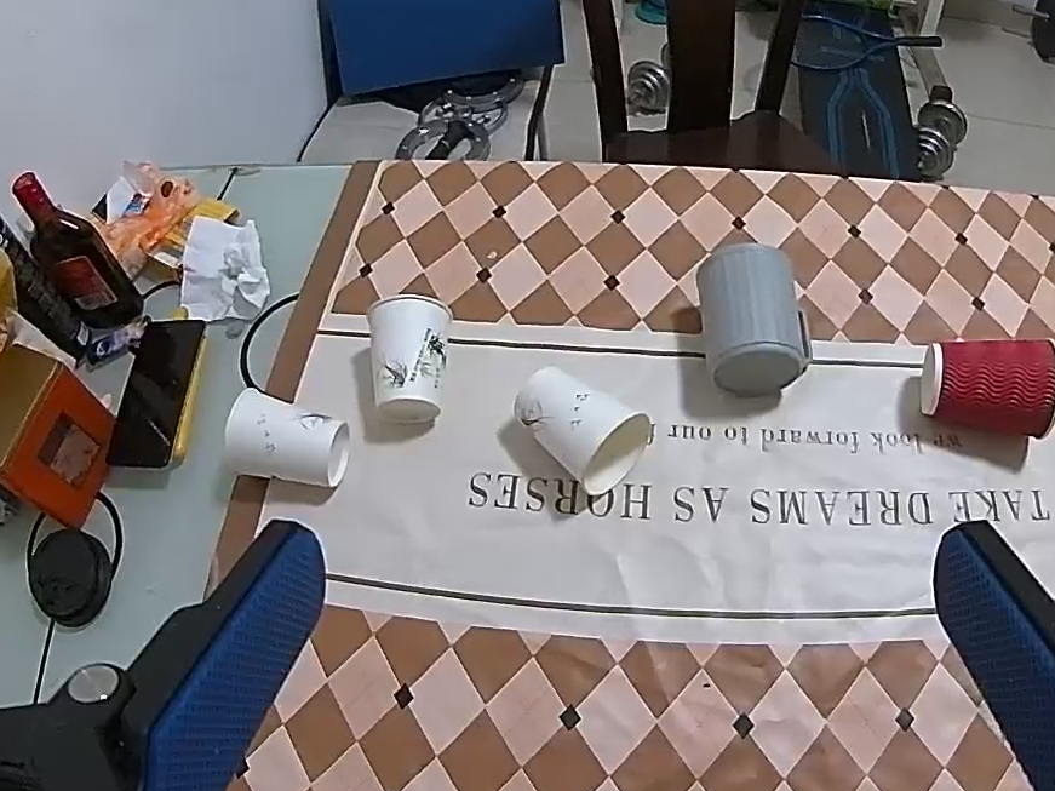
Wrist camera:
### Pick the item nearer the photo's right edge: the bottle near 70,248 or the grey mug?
The grey mug.

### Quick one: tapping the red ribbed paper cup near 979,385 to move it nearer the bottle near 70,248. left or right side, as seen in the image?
Right.

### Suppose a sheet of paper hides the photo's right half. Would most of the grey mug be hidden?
Yes.

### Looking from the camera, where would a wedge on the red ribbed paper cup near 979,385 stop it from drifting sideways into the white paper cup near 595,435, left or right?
Left.

